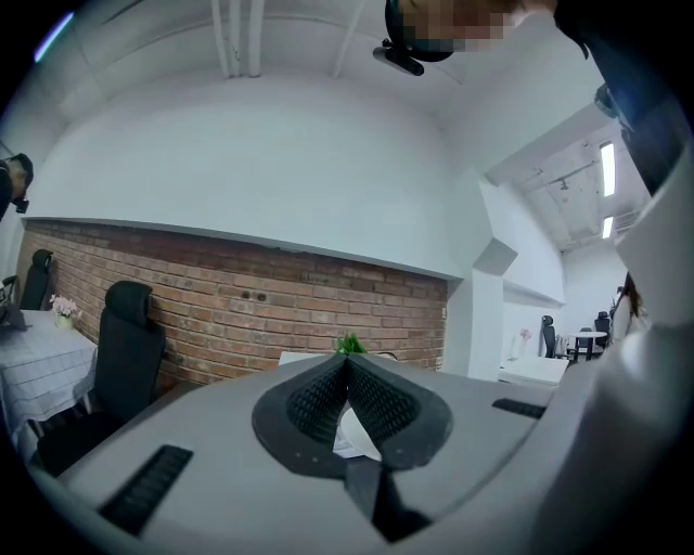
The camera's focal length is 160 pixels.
> Which is closer to the camera if you compare the point at (344, 344) and the point at (486, 373)? Reply in plain English.
The point at (344, 344), I think.
> How far away does the point at (307, 306) sit from the point where this was shot? Roughly is fine. Reply in plain English.
It's about 714 mm away.
> Does the point at (241, 181) or the point at (386, 286) sit farther from the camera? Reply in plain English.
Looks like the point at (386, 286).
> Give me the direct distance from the point at (436, 136) to the point at (306, 261). Roughly is fine. Reply in plain English.
Best guess: 1668 mm.
> Let me know the depth of the point at (436, 136). Roughly is fine. Reply in plain English.
Around 1143 mm.
> Give the depth of the point at (306, 261) relative to the camera. Roughly is fine. Reply in plain English.
It's about 744 mm away.
